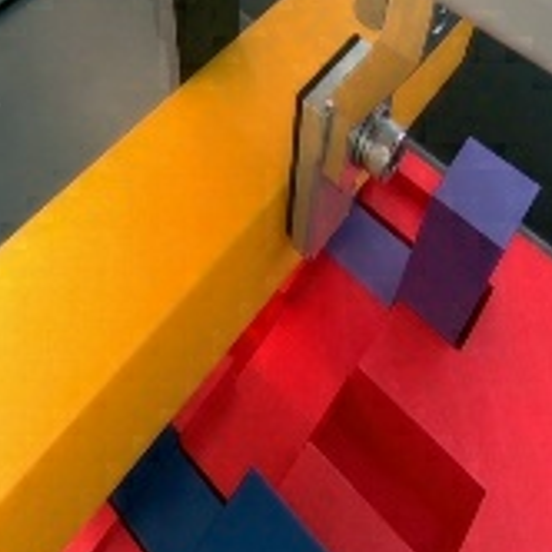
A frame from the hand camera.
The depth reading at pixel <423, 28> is 10.0 centimeters.
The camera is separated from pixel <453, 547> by 21.3 centimeters.
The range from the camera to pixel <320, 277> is 25.8 centimeters.
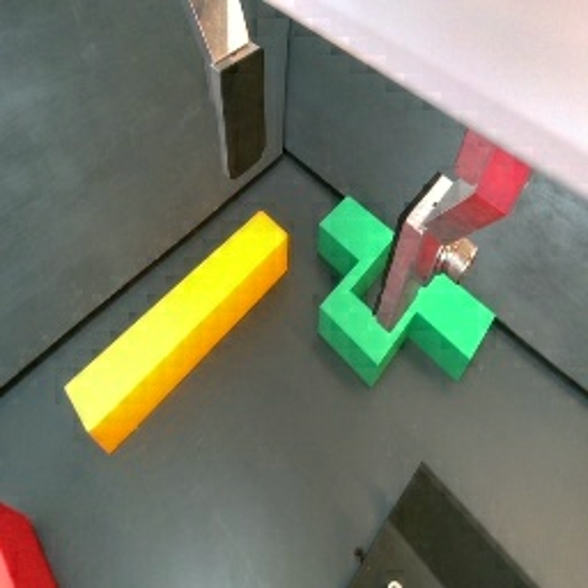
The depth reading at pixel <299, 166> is 43.7 centimeters.
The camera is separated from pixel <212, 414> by 29.2 centimeters.
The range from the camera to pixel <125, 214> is 34.1 centimeters.
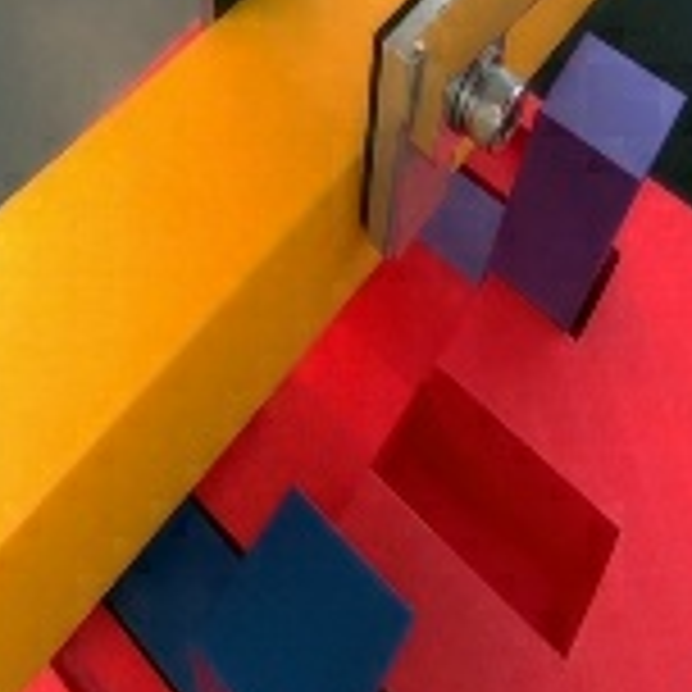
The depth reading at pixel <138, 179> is 11.3 centimeters.
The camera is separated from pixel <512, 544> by 24.5 centimeters.
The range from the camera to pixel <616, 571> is 20.0 centimeters.
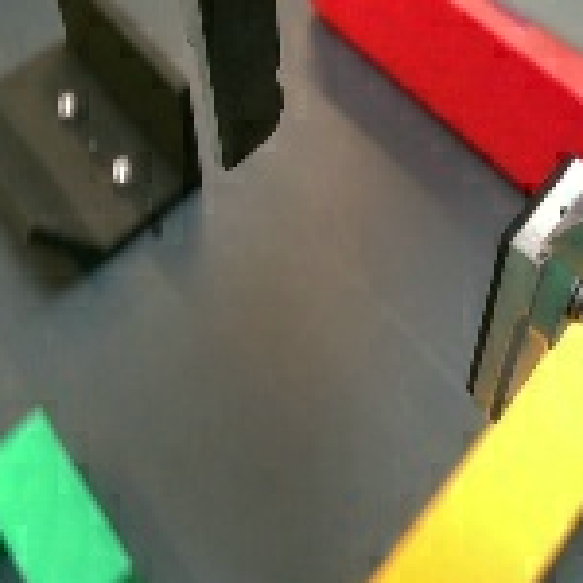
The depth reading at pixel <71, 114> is 33.0 centimeters.
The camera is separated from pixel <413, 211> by 31.0 centimeters.
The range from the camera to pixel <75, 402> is 26.2 centimeters.
